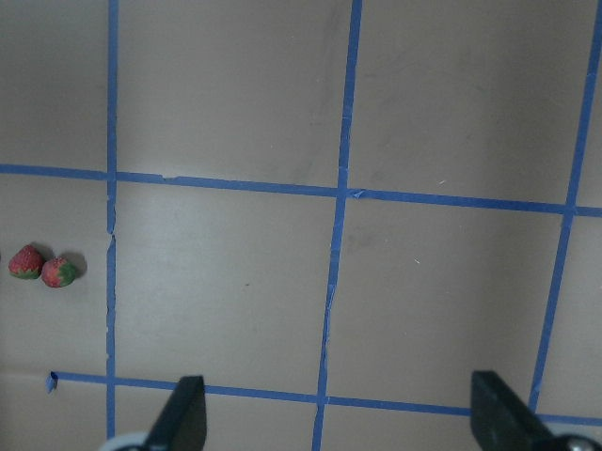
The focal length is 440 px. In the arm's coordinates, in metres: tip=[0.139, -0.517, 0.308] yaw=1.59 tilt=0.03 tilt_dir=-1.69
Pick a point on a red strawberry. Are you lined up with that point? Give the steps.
Red strawberry: pixel (25, 263)
Spot straight below the gripper: (325, 251)
Error right in the picture: about -0.314 m
Error up in the picture: about -0.003 m
Picture right, in the arm's axes = (cos(yaw), sin(yaw)) = (cos(1.59), sin(1.59)) = (-0.019, 1.000)
Picture up, in the arm's axes = (-sin(yaw), cos(yaw)) = (-1.000, -0.019)
Move = error right * picture right + error up * picture up = -0.314 * (-0.019, 1.000) + (-0.003) * (-1.000, -0.019) = (0.009, -0.314) m
Target = tip + move = (0.139, -0.517) + (0.009, -0.314) = (0.148, -0.831) m
Length of the move = sqrt(0.009^2 + (-0.314)^2) = 0.314 m
Lined up (within 0.02 m)? 0.314 >= 0.02, so no
